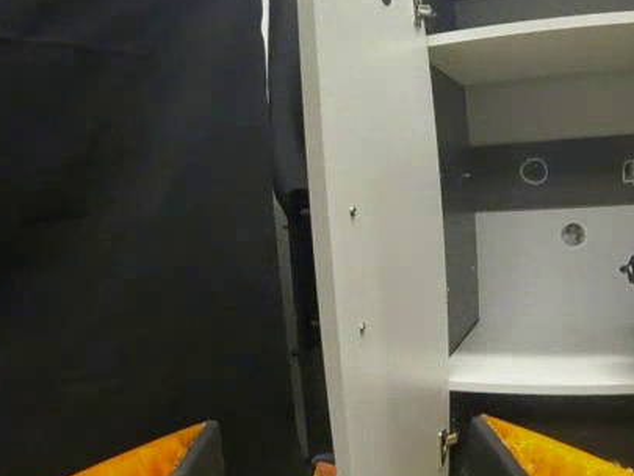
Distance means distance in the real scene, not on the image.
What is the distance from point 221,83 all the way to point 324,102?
2.907ft

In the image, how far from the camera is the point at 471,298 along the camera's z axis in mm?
768

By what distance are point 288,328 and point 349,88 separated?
1.00m

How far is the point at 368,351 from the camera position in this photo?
1.310 ft

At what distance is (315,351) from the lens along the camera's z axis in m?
1.31

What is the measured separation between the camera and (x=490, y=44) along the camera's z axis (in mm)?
539

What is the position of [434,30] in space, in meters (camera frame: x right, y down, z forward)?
(0.153, -0.311, 0.597)

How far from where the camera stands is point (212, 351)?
44.13 inches

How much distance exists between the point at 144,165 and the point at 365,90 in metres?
0.75

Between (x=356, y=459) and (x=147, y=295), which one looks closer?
(x=356, y=459)

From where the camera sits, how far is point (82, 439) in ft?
2.99

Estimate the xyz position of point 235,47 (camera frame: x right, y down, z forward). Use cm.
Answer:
(-21.2, -53.9, 116.6)

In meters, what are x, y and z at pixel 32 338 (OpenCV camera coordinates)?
(-0.570, 0.234, 0.867)

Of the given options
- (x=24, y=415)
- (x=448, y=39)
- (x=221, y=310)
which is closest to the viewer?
(x=448, y=39)

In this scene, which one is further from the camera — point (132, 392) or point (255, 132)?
point (255, 132)

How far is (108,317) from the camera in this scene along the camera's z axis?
973 mm

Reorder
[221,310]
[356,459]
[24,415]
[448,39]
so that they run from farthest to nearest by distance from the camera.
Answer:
1. [221,310]
2. [24,415]
3. [448,39]
4. [356,459]

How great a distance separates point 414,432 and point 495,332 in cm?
32.2

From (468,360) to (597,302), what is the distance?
0.904ft

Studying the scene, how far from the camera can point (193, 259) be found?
1098 millimetres

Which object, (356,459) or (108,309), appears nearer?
(356,459)

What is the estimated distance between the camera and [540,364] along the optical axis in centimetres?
58.1

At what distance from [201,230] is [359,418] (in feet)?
2.65
